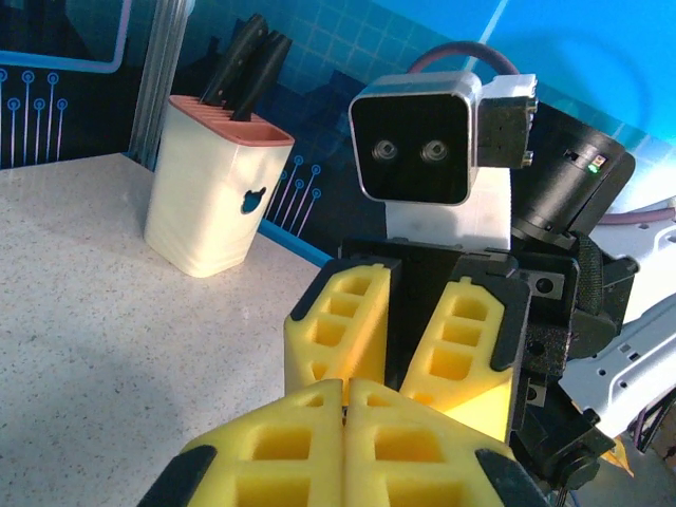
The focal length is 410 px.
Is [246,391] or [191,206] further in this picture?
[191,206]

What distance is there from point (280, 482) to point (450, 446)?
1.04 inches

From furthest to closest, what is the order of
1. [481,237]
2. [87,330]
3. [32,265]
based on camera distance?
[32,265]
[87,330]
[481,237]

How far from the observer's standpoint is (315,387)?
3.33 inches

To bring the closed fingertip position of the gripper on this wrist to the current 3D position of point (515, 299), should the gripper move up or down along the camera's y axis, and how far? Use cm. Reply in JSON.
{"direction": "up", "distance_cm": 2.0}

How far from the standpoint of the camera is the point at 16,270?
17.30 inches

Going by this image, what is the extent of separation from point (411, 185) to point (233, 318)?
412 mm

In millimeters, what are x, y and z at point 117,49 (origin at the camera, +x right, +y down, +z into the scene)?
(-367, -339, 678)

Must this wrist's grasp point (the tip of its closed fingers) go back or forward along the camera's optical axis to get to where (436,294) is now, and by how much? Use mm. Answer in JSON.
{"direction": "forward", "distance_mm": 66}

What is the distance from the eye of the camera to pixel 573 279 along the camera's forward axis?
5.91 inches

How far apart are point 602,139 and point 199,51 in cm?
73.6

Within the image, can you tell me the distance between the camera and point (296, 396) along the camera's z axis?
3.18 inches

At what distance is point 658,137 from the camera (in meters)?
0.565

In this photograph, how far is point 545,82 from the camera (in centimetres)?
58.5

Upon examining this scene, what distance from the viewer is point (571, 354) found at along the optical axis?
0.245 meters

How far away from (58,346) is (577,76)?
2.336 ft

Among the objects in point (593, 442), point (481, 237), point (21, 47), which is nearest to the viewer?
point (481, 237)

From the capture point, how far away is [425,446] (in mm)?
70

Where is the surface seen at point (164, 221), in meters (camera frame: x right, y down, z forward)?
(-0.228, -0.042, 0.538)

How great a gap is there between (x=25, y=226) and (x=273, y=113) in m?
0.416

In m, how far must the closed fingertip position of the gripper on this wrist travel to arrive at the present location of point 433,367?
0.032

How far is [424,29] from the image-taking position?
61.1 cm

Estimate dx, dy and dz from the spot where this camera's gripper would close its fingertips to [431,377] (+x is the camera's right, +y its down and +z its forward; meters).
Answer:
(0.023, -0.002, 0.012)

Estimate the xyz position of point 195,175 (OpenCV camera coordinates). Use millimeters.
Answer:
(-170, -92, 491)

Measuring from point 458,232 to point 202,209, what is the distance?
406mm

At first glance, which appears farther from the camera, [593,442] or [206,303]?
[206,303]
